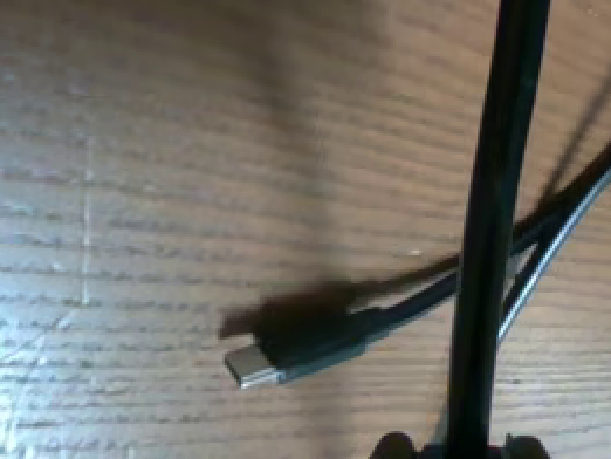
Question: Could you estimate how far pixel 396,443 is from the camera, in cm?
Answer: roughly 9.2 cm

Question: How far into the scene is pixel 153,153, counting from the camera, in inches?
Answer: roughly 4.8 in

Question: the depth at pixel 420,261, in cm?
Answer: roughly 15.9 cm

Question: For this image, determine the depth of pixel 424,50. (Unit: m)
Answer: roughly 0.135 m

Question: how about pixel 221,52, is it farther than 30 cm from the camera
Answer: no

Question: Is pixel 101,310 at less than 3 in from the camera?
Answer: no

